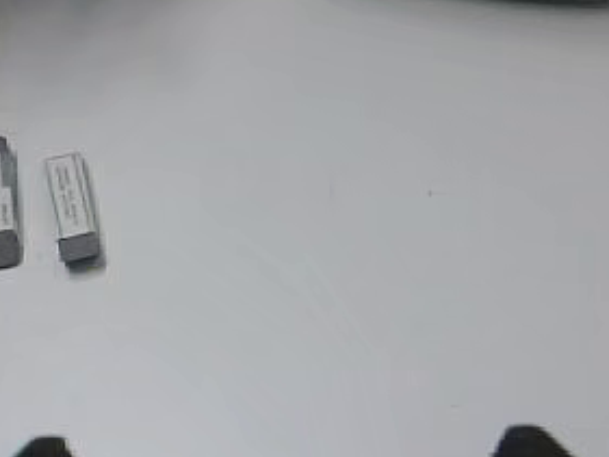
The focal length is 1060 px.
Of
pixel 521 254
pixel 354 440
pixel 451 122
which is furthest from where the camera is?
pixel 451 122

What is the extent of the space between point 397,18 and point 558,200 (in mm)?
128

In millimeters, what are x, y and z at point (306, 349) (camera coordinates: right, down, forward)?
(1, 45, 392)

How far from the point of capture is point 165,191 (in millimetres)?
442

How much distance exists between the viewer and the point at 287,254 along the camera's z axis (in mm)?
420

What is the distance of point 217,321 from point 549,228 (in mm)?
138

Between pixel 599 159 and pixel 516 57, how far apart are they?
6.8cm

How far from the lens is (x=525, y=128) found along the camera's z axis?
46.1 cm

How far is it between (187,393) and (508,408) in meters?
0.115

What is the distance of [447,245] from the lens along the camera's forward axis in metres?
0.421

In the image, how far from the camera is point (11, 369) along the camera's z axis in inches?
15.33

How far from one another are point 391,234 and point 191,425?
11.3 centimetres

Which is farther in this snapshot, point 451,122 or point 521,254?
point 451,122

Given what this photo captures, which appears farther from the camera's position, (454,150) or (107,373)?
(454,150)

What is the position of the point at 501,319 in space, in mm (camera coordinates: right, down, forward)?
(74, 34, 399)

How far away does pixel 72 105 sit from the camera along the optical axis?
475mm

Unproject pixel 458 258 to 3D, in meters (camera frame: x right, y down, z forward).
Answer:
(0.060, 0.012, 0.417)

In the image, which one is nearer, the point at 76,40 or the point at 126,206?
the point at 126,206

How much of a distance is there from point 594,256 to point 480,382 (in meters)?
0.075

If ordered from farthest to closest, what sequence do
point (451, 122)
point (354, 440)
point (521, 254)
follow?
1. point (451, 122)
2. point (521, 254)
3. point (354, 440)

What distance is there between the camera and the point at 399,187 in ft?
1.448

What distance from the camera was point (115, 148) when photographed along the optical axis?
18.01 inches

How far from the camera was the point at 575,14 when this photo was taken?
0.507 m
